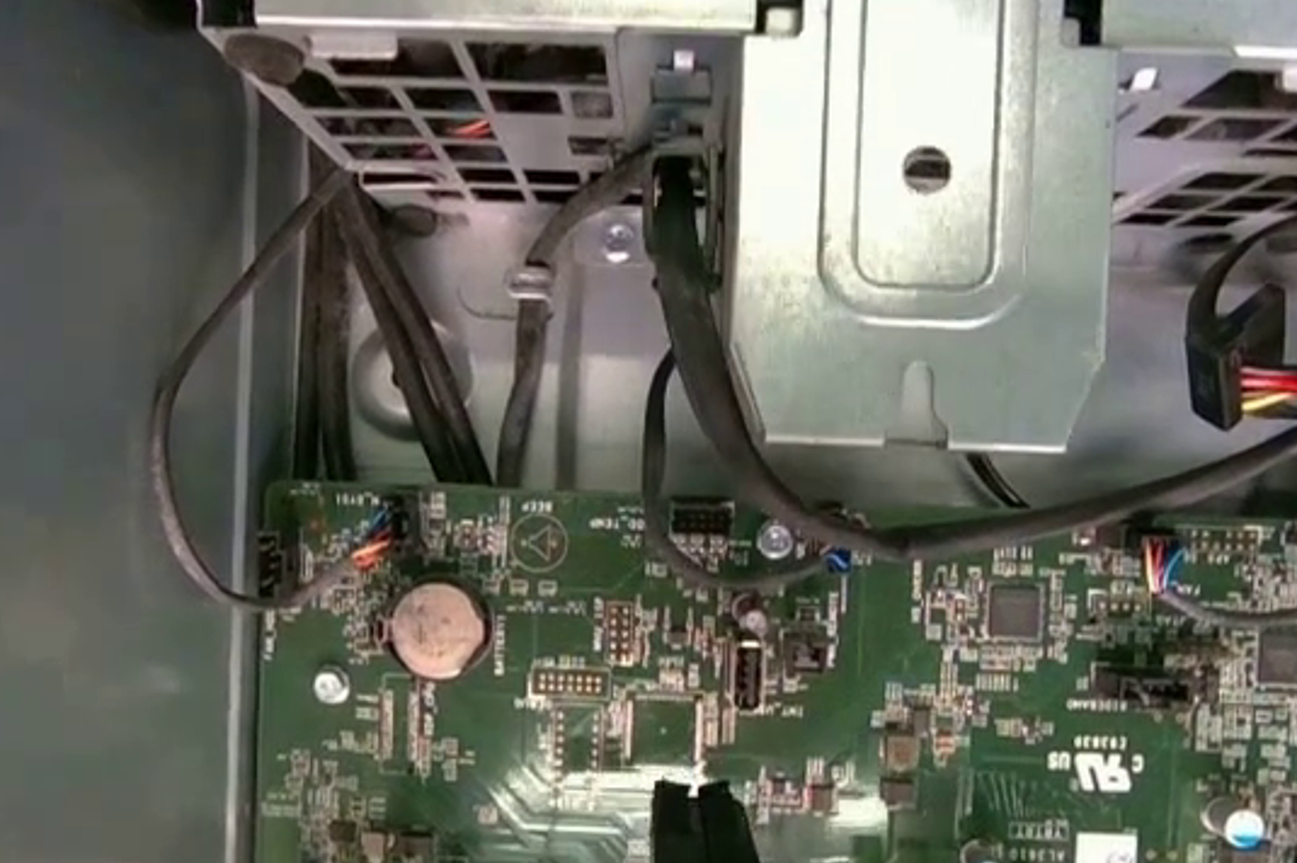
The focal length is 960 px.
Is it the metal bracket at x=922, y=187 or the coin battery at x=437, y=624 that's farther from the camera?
The coin battery
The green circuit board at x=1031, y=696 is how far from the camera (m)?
About 0.208 m
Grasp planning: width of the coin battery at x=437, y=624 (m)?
About 0.020 m
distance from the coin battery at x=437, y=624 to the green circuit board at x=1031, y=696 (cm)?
About 12.9 cm
